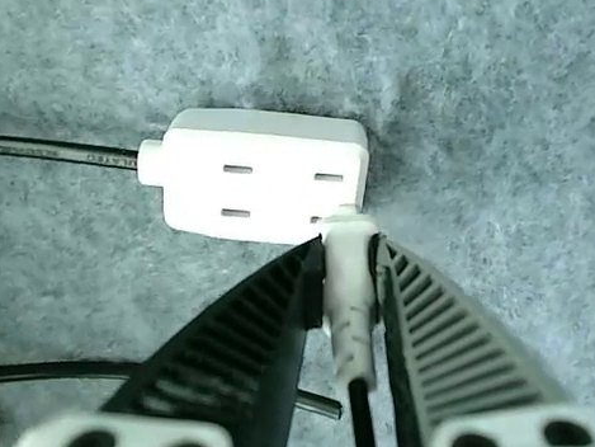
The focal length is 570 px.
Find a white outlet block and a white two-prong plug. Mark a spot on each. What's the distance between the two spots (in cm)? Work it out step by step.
White outlet block: at (263, 180), depth ≈ 14.2 cm
White two-prong plug: at (348, 282), depth ≈ 12.7 cm
Gap across the image ≈ 3.1 cm
Depth gap = 14.2 - 12.7 = 1.5 cm
Distance = √(gap across the image² + depth gap²) = √(3.1² + 1.5²) = 3.4 cm
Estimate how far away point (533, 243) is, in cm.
16.5
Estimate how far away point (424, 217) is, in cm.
16.5
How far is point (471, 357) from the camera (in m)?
0.093
